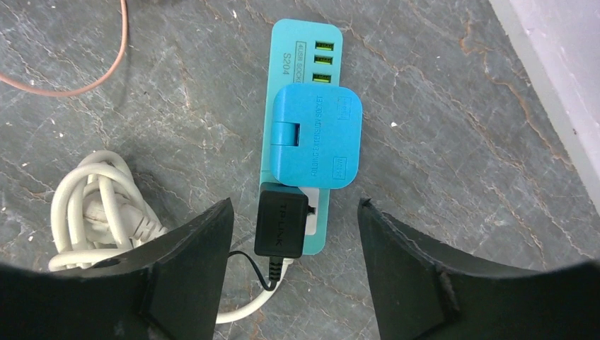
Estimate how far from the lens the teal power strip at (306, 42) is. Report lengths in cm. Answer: approx. 20.4 cm
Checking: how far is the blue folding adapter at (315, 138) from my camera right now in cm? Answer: approx. 19.1 cm
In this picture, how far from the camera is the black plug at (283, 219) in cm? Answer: approx. 16.0 cm
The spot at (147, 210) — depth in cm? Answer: approx. 20.4 cm
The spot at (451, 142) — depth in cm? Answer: approx. 25.2 cm
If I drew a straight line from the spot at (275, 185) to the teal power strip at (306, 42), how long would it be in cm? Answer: approx. 9.8 cm
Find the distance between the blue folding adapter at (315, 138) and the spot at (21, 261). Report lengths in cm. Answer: approx. 23.0 cm
